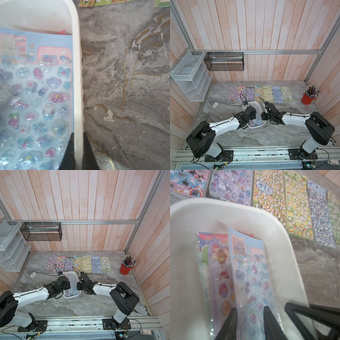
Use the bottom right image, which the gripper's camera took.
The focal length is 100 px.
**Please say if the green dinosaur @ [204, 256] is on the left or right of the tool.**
Left

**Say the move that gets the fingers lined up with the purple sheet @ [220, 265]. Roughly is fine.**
Left by 4 centimetres, up by 2 centimetres

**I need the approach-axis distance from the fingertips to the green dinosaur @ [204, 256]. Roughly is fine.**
Approx. 6 centimetres

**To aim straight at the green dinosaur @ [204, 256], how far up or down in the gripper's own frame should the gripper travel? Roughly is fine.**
Up by 3 centimetres

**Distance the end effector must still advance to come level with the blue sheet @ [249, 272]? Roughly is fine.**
Approx. 6 centimetres

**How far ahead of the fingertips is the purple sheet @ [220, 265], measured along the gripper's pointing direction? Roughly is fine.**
Approx. 5 centimetres

